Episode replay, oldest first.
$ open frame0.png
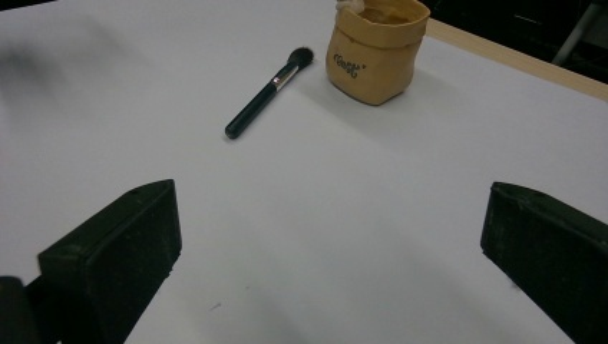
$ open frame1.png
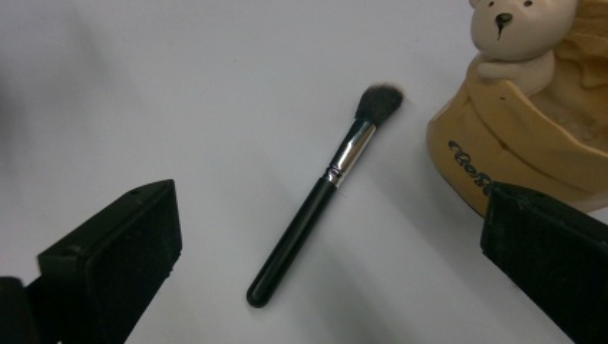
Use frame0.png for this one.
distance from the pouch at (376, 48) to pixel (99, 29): 365 millimeters
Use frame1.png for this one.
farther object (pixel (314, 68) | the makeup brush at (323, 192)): pixel (314, 68)
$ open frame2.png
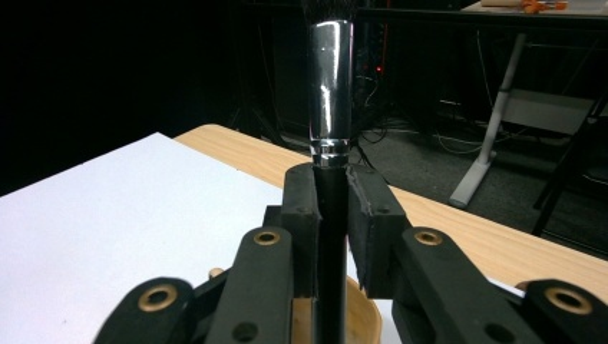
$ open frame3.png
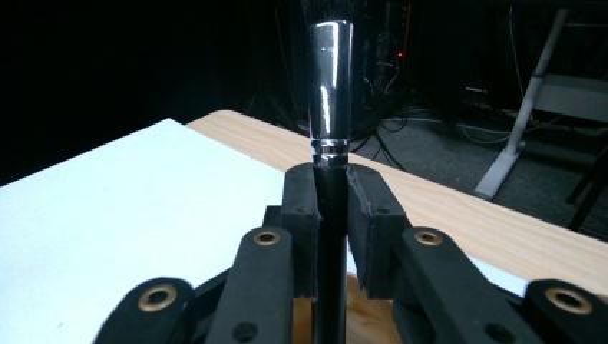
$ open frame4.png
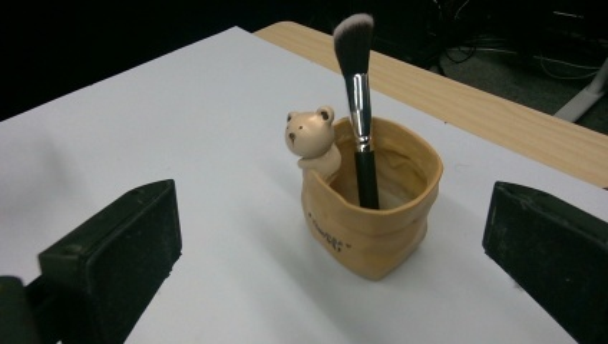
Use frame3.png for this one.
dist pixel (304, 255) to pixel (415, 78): 1996 millimeters
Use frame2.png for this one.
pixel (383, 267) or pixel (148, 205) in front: pixel (383, 267)
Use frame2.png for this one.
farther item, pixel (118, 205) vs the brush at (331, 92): pixel (118, 205)
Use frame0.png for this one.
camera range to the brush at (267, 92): 291 millimeters
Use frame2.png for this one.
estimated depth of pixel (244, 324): 47 millimeters
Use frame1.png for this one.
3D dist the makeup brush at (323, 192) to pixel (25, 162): 215 millimeters
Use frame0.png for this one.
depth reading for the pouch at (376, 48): 252 millimeters
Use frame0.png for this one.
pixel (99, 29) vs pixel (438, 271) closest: pixel (438, 271)
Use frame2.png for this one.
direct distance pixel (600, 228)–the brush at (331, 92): 1559 millimeters
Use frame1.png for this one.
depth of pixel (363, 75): 219 millimeters
